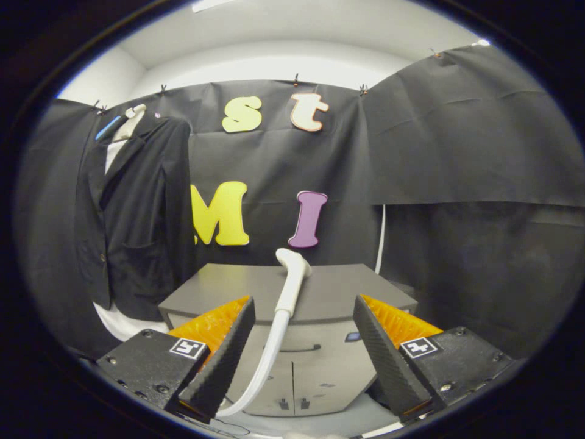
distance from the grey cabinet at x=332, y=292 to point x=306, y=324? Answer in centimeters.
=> 12.9
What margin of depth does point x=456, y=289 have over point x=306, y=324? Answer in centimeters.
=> 14.9
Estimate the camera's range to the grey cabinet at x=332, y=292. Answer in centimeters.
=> 40.4
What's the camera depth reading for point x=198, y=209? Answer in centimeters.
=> 78.5
